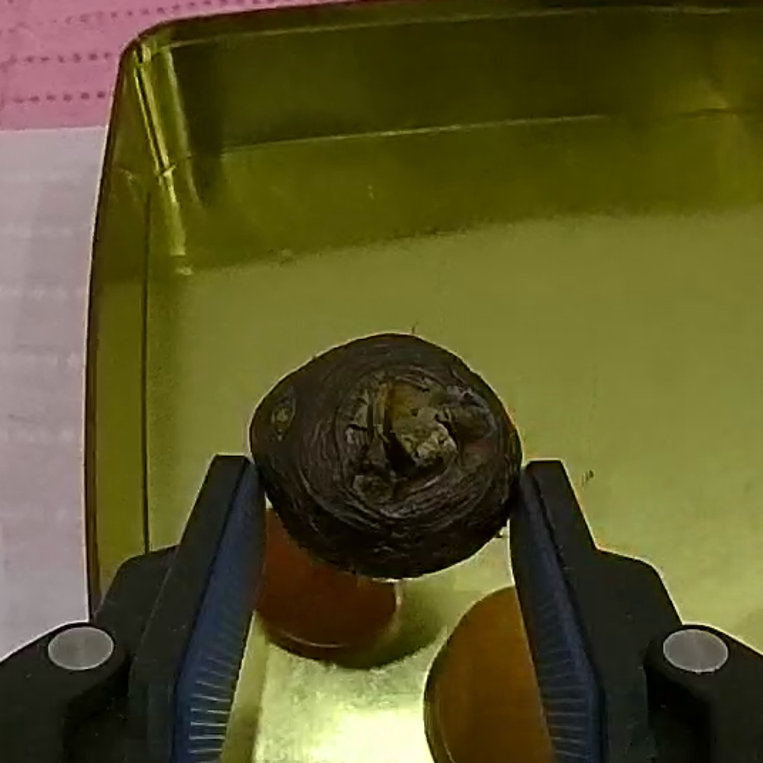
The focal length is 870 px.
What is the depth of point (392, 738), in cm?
15.2
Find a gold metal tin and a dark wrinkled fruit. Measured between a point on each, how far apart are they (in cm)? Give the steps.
Gold metal tin: at (523, 175), depth ≈ 23.9 cm
Dark wrinkled fruit: at (387, 470), depth ≈ 11.0 cm
Offset in the image plane ≈ 6.3 cm
Depth offset = 23.9 - 11.0 = 12.9 cm
Distance = √(offset in the image plane² + depth offset²) = √(6.3² + 12.9²) = 14.4 cm
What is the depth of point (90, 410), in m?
0.138
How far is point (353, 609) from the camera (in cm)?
14.7
